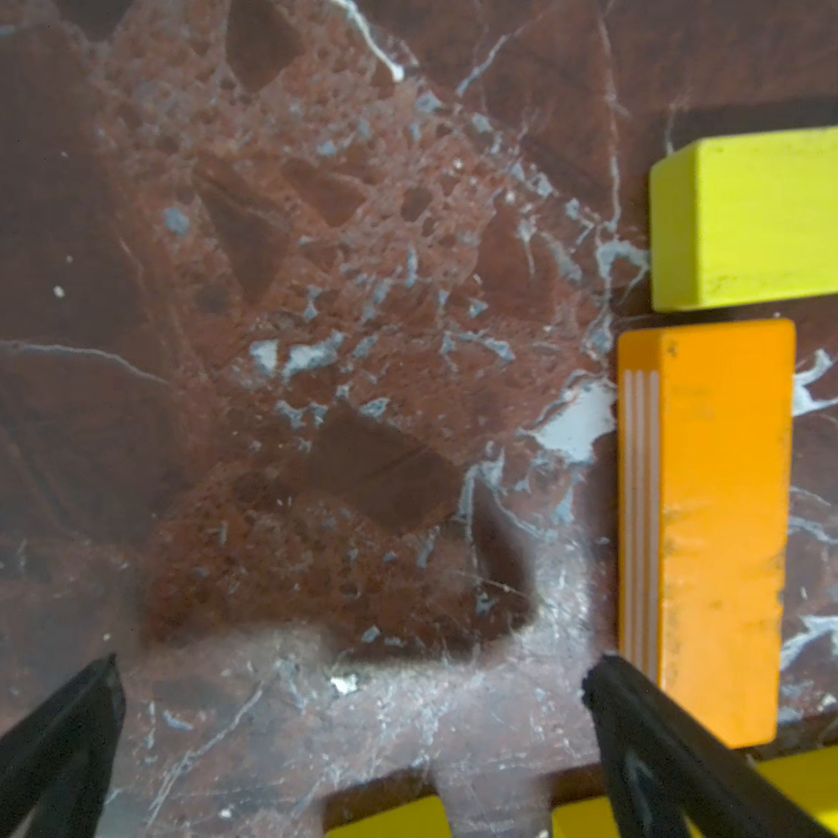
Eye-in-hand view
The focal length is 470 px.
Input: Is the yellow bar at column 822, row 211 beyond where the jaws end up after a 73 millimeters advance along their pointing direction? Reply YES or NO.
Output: NO
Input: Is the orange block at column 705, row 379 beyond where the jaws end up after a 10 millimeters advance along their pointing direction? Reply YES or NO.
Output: YES
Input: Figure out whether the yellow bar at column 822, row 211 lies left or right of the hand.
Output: right
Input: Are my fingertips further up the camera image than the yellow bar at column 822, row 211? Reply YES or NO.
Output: NO
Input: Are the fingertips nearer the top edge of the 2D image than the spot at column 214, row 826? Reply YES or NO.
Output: YES
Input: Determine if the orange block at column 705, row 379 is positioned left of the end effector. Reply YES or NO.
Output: NO
